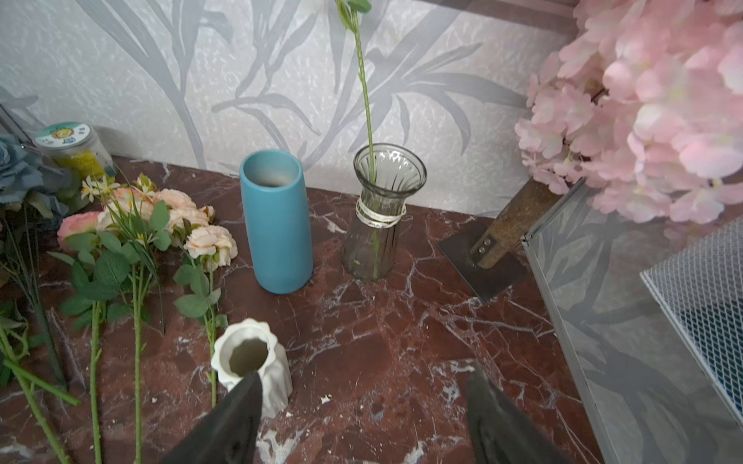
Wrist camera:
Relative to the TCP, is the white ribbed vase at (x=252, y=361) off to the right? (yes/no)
No
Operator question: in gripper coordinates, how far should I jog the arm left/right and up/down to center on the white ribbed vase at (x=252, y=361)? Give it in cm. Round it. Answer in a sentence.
Shift 11 centimetres to the left and 14 centimetres down.
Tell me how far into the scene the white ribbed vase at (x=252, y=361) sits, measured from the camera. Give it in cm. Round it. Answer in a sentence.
I'd estimate 26 centimetres.
